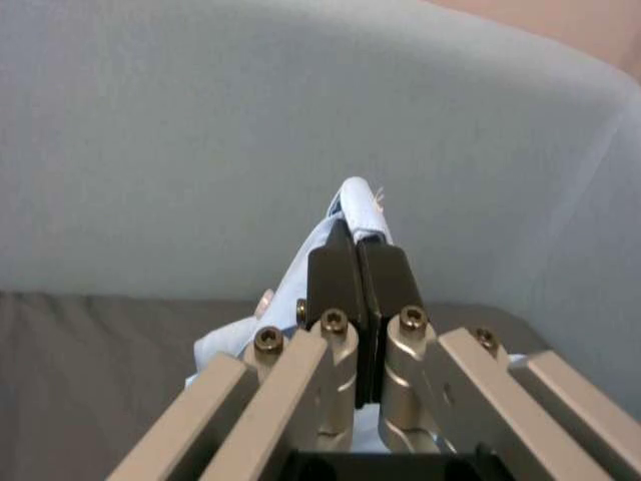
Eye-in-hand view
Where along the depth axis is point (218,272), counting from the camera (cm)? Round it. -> approx. 52 cm
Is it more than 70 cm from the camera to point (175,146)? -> no
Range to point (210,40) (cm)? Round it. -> approx. 39 cm
